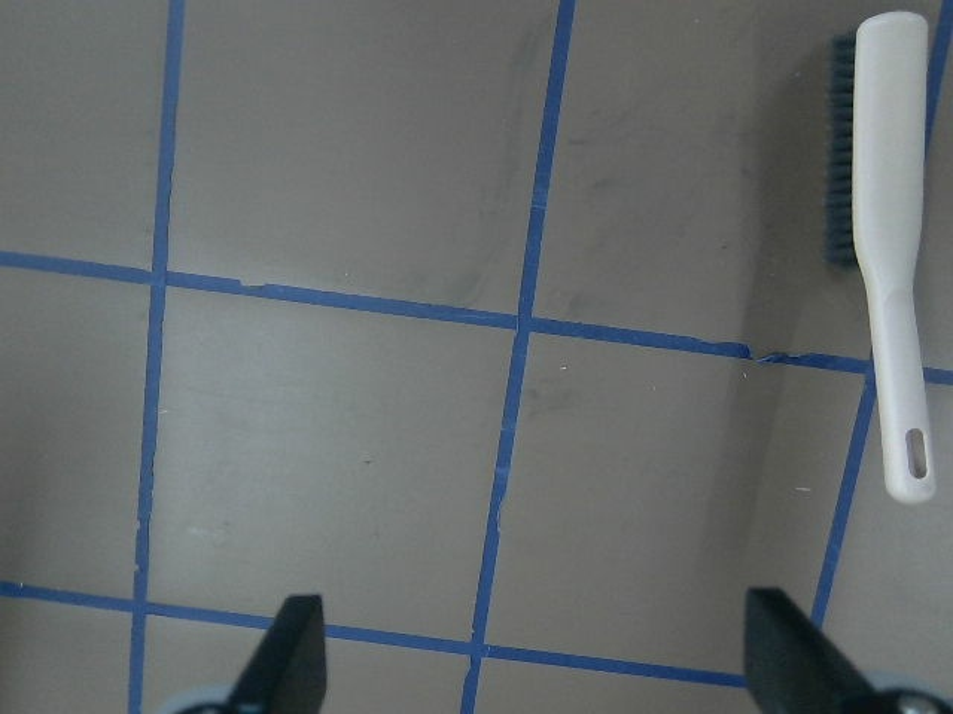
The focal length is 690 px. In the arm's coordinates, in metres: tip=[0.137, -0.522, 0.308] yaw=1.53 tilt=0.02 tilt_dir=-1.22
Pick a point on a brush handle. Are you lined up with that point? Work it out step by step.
Brush handle: at (891, 37)
Spot straight below the gripper: (507, 396)
Error right in the image ≈ 0.215 m
Error up in the image ≈ 0.209 m
Image right, in the arm's axes = (cos(yaw), sin(yaw)) = (cos(1.53), sin(1.53)) = (0.041, 0.999)
Image up, in the arm's axes = (-sin(yaw), cos(yaw)) = (-0.999, 0.041)
Move = error right · image right + error up · image up = 0.215 · (0.041, 0.999) + 0.209 · (-0.999, 0.041) = (-0.200, 0.223) m
Target = tip + move = (0.137, -0.522) + (-0.200, 0.223) = (-0.063, -0.299) m
Length of the move = √((-0.200)² + 0.223²) = 0.300 m
Lined up (within 0.02 m)? 0.300 ≥ 0.02, so no
